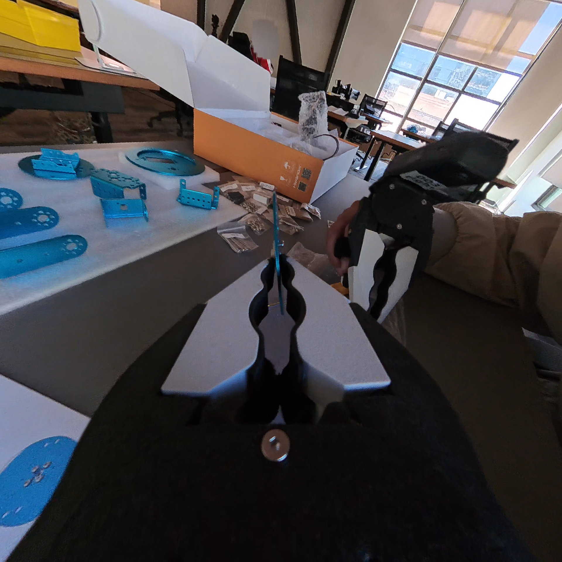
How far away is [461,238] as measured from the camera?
0.348m

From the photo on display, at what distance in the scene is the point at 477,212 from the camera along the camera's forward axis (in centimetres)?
34.6

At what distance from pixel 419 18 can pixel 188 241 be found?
694.8cm

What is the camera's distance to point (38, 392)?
0.485 feet

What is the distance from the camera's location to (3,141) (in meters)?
1.712

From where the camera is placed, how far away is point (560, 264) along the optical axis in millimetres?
285

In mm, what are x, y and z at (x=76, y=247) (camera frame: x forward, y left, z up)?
(221, 192, 31)

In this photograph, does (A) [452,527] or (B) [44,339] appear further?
(B) [44,339]

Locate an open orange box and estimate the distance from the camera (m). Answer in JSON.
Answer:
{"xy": [255, 158], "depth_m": 0.460}

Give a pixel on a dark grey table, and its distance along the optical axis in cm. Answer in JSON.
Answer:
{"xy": [127, 291], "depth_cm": 21.9}

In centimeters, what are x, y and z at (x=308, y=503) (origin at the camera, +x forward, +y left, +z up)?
(4.2, -0.5, -4.0)

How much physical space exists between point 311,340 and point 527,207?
18.376ft

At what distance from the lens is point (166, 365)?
71 mm

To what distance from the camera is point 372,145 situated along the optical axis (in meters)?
3.858

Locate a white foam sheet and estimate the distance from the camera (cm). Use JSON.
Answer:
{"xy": [170, 219], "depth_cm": 31.1}

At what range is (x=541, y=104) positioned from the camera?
410.6 centimetres

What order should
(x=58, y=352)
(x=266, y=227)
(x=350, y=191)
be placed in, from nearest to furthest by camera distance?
(x=58, y=352) → (x=266, y=227) → (x=350, y=191)

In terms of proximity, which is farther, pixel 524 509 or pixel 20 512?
pixel 524 509

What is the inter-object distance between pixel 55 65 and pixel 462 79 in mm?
6451

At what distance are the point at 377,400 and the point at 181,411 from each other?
1.98 inches
